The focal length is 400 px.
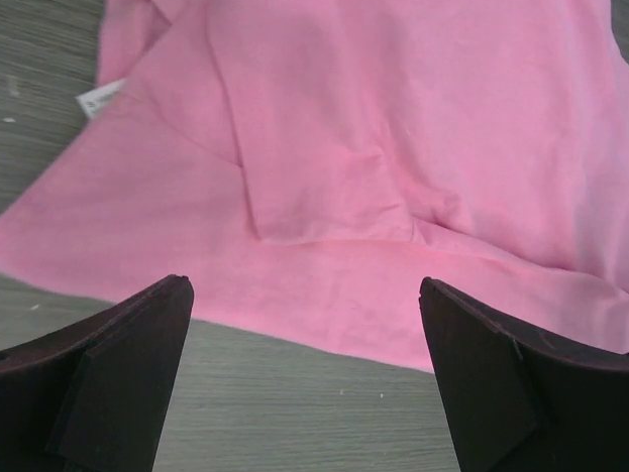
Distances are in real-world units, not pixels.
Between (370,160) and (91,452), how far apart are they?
0.216m

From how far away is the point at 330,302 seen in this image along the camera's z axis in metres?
0.277

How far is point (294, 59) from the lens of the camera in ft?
0.709

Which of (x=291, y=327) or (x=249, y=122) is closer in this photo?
(x=249, y=122)

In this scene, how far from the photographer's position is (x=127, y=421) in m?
0.097

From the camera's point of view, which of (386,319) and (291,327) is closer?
(291,327)

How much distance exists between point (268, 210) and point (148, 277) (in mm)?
83

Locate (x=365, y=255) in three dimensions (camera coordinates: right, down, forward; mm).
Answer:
(37, 14, 282)

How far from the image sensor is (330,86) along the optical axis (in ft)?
0.737

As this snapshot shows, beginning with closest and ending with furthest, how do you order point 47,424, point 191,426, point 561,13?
point 47,424 → point 191,426 → point 561,13

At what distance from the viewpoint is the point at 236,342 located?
25.9 cm

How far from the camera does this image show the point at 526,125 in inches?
11.91

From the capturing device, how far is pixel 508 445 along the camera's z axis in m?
0.084

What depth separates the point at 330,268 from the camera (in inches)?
10.82

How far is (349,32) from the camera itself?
202 mm

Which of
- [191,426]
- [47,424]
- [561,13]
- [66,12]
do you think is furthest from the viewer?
[561,13]

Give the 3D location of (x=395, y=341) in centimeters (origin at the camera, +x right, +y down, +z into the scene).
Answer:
(6.1, 7.9, 29.7)

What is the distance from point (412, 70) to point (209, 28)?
0.114 meters

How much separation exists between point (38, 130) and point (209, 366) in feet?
0.552

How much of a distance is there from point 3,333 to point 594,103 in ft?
1.508

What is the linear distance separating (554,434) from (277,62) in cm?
21.0

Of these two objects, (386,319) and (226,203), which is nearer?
(226,203)

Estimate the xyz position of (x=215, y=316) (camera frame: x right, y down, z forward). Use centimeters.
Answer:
(-6.3, 5.1, 25.2)
